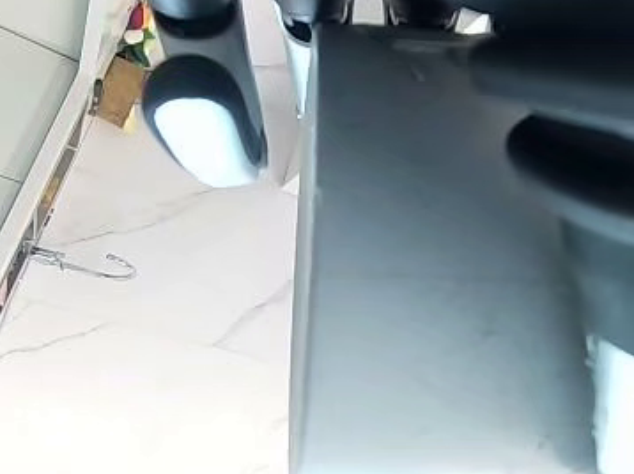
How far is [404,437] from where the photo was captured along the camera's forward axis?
0.084 m

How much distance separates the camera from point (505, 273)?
0.083 metres

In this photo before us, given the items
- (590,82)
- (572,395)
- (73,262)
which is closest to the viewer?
(590,82)

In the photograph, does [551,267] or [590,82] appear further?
[551,267]

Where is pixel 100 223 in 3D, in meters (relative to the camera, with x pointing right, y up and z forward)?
(-0.521, 0.039, 1.465)

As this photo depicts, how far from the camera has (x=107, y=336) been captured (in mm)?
1427

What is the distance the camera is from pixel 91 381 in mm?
1402

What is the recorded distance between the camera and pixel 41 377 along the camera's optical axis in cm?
138.5

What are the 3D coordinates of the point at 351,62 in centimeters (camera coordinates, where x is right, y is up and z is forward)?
(0.6, 3.0, 9.1)

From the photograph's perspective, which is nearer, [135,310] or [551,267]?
[551,267]

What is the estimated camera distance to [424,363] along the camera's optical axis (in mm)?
83

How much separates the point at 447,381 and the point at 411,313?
0.038ft

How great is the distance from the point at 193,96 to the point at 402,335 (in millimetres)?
60

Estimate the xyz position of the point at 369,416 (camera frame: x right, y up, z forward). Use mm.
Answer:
(8, -27, 84)

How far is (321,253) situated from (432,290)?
0.061 feet

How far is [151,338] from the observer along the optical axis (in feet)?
4.735

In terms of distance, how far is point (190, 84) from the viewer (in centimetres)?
10.6

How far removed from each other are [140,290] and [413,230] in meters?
1.449

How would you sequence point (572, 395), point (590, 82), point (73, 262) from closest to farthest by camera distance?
1. point (590, 82)
2. point (572, 395)
3. point (73, 262)

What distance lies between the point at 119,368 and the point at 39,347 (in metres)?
0.172

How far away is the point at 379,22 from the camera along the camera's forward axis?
11.3cm

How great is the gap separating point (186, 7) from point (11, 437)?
1474mm
